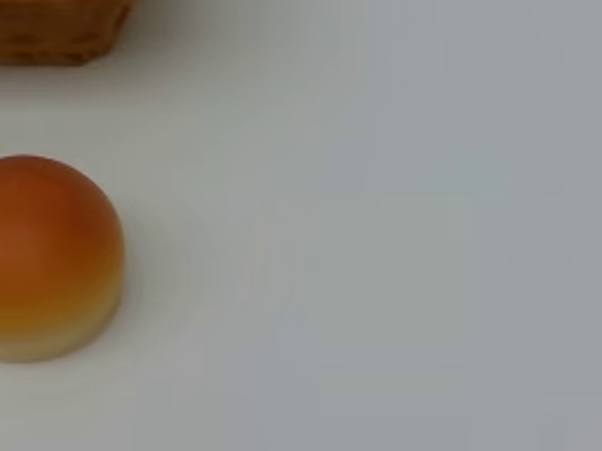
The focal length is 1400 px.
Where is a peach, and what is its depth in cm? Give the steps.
Location: (21, 256)
Opposite edges: (22, 155), (22, 360)
Size in the image = 360 − 155 = 205 px
Physical size ≈ 6.3 cm
Distance = focal length × physical size / size in the image = 1400 × 6.3 / 205 = 43.0 cm
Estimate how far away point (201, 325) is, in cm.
46.0
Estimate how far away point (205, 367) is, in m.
0.45
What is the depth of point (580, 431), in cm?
43.4
